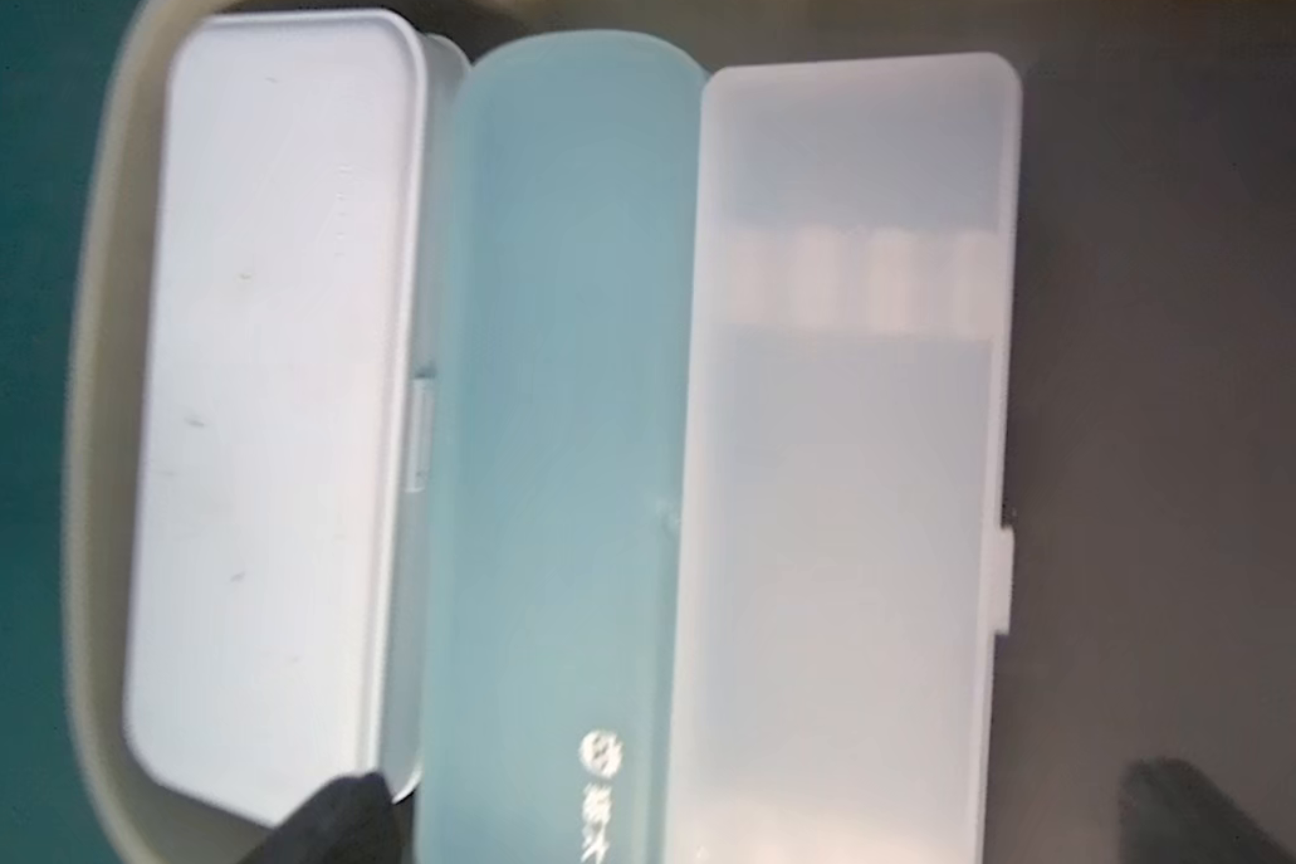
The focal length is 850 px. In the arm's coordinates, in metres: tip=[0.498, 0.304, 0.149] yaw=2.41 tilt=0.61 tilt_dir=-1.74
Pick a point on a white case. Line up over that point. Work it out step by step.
White case: at (278, 400)
Going straight down, the gripper lands at: (902, 657)
Offset right in the image ≈ -0.157 m
Offset up in the image ≈ 0.048 m
Image right, in the arm's axes = (cos(yaw), sin(yaw)) = (cos(2.41), sin(2.41)) = (-0.744, 0.668)
Image up, in the arm's axes = (-sin(yaw), cos(yaw)) = (-0.668, -0.744)
Move = offset right · image right + offset up · image up = -0.157 · (-0.744, 0.668) + 0.048 · (-0.668, -0.744) = (0.085, -0.141) m
Target = tip + move = (0.498, 0.304) + (0.085, -0.141) = (0.583, 0.163) m
Length of the move = √(0.085² + (-0.141)²) = 0.165 m
Lined up to begin with (within 0.02 m)? 0.165 ≥ 0.02, so no
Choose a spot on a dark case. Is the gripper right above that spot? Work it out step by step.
Dark case: at (1188, 426)
Going straight down, the gripper lands at: (902, 657)
Offset right in the image ≈ 0.055 m
Offset up in the image ≈ 0.045 m
Image right, in the arm's axes = (cos(yaw), sin(yaw)) = (cos(2.41), sin(2.41)) = (-0.744, 0.668)
Image up, in the arm's axes = (-sin(yaw), cos(yaw)) = (-0.668, -0.744)
Move = offset right · image right + offset up · image up = 0.055 · (-0.744, 0.668) + 0.045 · (-0.668, -0.744) = (-0.071, 0.003) m
Target = tip + move = (0.498, 0.304) + (-0.071, 0.003) = (0.427, 0.307) m
Length of the move = √((-0.071)² + 0.003²) = 0.071 m
Lined up (within 0.02 m)? 0.071 ≥ 0.02, so no
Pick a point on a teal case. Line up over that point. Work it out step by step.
Teal case: at (563, 426)
Going straight down, the gripper lands at: (902, 657)
Offset right in the image ≈ -0.081 m
Offset up in the image ≈ 0.043 m
Image right, in the arm's axes = (cos(yaw), sin(yaw)) = (cos(2.41), sin(2.41)) = (-0.744, 0.668)
Image up, in the arm's axes = (-sin(yaw), cos(yaw)) = (-0.668, -0.744)
Move = offset right · image right + offset up · image up = -0.081 · (-0.744, 0.668) + 0.043 · (-0.668, -0.744) = (0.032, -0.086) m
Target = tip + move = (0.498, 0.304) + (0.032, -0.086) = (0.530, 0.218) m
Length of the move = √(0.032² + (-0.086)²) = 0.092 m
Lined up to begin with (within 0.02 m)? 0.092 ≥ 0.02, so no
